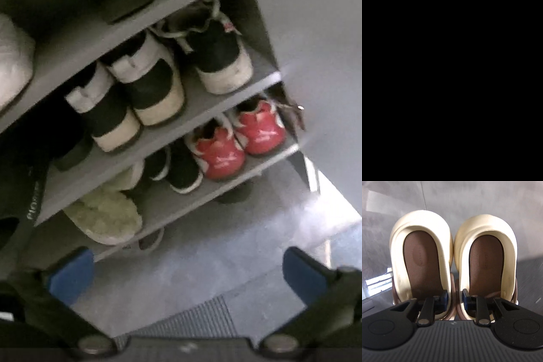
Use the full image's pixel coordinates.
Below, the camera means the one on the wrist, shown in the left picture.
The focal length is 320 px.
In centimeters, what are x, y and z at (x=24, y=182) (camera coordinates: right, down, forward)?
(-28.1, 0.3, 52.3)

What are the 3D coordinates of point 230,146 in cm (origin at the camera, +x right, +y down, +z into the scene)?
(8.9, -6.1, 56.0)

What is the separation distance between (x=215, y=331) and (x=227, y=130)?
419 mm

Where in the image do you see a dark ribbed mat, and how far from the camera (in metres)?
[189,317], 0.672 metres

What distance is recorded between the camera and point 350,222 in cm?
62.8

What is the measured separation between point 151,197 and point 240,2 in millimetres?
407

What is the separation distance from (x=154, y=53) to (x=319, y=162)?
0.33m

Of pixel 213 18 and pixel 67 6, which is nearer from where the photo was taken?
pixel 213 18

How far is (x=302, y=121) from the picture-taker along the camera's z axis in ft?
1.60

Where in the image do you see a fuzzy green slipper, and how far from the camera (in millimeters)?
[104,215], 575 millimeters

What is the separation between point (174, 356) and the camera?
0.06m

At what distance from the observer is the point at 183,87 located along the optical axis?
20.51 inches

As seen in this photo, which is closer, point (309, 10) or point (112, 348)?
point (112, 348)

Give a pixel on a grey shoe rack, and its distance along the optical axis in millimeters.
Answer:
(117, 36), 357 millimeters

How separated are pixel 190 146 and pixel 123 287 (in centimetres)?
43.6

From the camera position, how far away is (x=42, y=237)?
72.7 cm

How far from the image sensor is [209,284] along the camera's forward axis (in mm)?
700

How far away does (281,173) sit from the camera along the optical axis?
0.78 meters

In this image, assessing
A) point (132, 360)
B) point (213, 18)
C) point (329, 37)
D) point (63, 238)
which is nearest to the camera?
point (132, 360)

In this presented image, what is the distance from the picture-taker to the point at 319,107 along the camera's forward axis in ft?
1.30
